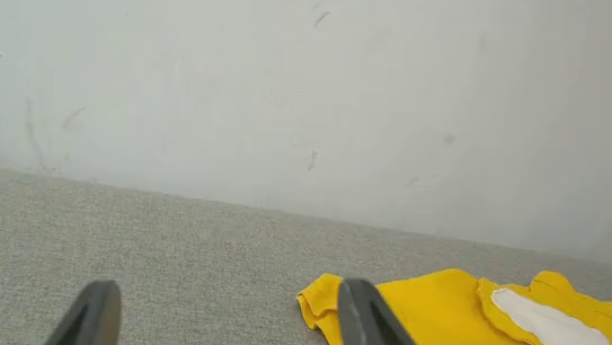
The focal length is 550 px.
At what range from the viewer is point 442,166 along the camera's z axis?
0.566 meters

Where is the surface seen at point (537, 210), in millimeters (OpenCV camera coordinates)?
(241, 41, 609)

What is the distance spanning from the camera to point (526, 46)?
52.1 cm

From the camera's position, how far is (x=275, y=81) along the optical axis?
50.0 cm

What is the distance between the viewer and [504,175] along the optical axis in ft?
1.909

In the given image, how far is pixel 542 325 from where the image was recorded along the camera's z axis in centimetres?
30.6

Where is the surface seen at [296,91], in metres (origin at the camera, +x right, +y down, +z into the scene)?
(-0.010, -0.071, 0.508)

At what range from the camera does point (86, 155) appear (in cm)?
50.3

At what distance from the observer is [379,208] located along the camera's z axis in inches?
22.76

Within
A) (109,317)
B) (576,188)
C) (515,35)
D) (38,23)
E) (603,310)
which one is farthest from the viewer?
(576,188)

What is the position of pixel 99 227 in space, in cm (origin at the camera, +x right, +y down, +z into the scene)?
(-12.3, 3.3, 32.0)

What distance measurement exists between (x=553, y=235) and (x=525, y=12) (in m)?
0.251

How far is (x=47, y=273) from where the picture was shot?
266mm

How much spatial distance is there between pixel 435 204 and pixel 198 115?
258 mm

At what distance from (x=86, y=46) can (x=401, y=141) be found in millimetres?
299

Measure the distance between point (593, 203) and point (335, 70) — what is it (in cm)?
32.3

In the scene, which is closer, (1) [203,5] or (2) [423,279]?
(2) [423,279]

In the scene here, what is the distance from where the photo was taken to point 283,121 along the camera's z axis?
51.9 centimetres

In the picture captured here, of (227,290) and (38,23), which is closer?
(227,290)

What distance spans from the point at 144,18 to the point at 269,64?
11.2 cm

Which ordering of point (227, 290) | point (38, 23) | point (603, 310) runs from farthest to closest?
point (38, 23) > point (603, 310) > point (227, 290)

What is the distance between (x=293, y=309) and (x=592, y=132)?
416 millimetres
